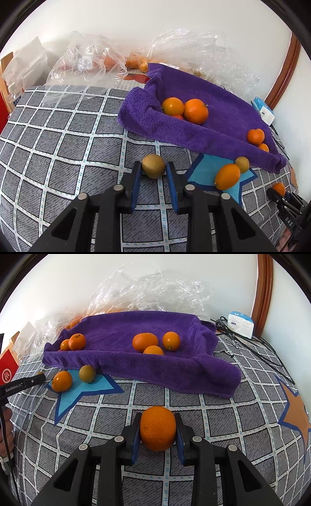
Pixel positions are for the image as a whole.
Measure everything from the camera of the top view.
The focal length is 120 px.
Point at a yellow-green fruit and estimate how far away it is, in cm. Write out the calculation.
Location: (153, 164)
Edge pixels: (147, 155), (160, 177)
Apparent span = √((160 - 147)² + (177 - 155)²) = 26 px
Physical span ≈ 2.6 cm
Distance from the camera = focal length · physical span / apparent span = 120 · 2.6 / 26 = 12.0 cm
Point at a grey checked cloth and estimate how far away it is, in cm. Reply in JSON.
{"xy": [68, 139], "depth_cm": 12.1}
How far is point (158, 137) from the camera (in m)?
0.150
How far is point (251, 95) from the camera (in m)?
0.431
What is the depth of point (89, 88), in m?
0.179
